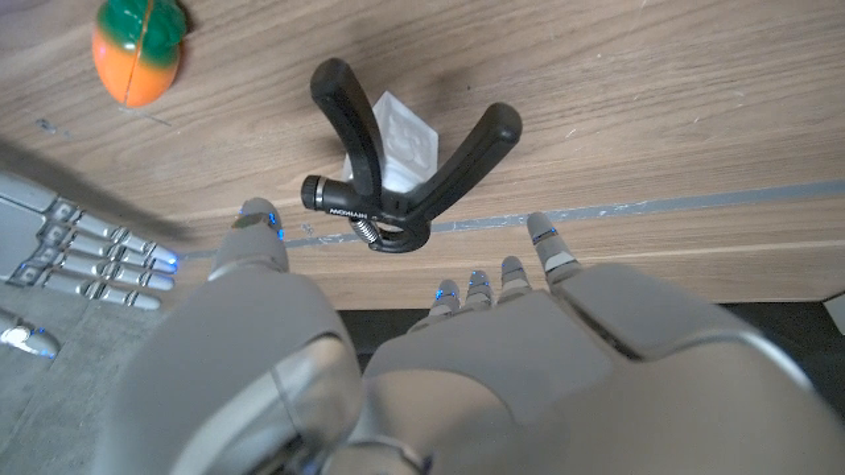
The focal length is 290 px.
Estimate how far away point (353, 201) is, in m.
0.19
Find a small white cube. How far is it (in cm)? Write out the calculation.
Location: (403, 132)
Edge pixels: (403, 104), (412, 188)
Span in the image = sqrt((412 - 403)^2 + (188 - 104)^2) = 84 px
Real span: about 5.9 cm
Depth = focal length * real span / span in the image = 290 * 5.9 / 84 = 20.4 cm
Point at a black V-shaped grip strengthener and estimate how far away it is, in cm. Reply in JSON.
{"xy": [417, 215], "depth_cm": 19.7}
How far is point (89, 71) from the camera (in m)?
0.21
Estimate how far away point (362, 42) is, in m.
0.18
